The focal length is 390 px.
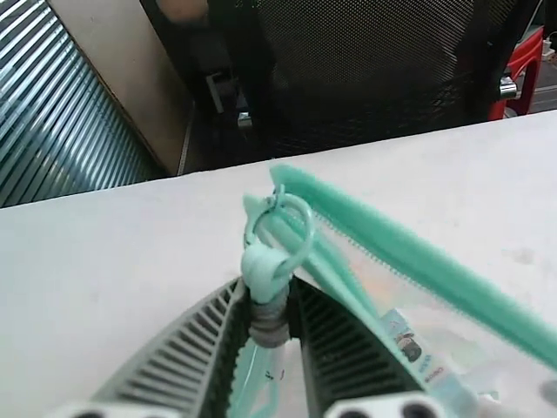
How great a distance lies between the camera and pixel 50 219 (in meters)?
0.480

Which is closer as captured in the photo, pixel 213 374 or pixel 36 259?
pixel 213 374

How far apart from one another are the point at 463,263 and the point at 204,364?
11.94 inches

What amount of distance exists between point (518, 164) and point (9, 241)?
574 mm

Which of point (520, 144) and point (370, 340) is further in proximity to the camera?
point (520, 144)

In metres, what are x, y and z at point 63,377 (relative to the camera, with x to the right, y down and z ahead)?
(-0.183, 0.141, 0.333)

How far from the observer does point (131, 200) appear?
0.475 meters

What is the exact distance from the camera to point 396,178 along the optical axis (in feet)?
1.379

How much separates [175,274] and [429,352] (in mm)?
237

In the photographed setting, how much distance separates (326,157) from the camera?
46.4 centimetres

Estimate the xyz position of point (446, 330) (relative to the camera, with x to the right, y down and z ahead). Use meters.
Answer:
(0.128, 0.092, 0.303)

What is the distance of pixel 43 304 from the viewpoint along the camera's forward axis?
39.1 centimetres

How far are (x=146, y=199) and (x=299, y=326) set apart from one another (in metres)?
0.393

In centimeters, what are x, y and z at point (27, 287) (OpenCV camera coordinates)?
(-26.2, 8.0, 41.0)

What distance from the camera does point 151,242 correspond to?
0.421m

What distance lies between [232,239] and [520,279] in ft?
0.851

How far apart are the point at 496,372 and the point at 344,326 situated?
0.765 feet

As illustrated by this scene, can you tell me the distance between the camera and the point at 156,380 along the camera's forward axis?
8.5cm

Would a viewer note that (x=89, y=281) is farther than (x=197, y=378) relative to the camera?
Yes

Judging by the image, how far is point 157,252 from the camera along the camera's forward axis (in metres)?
0.410

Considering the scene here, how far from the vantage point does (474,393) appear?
0.879 feet
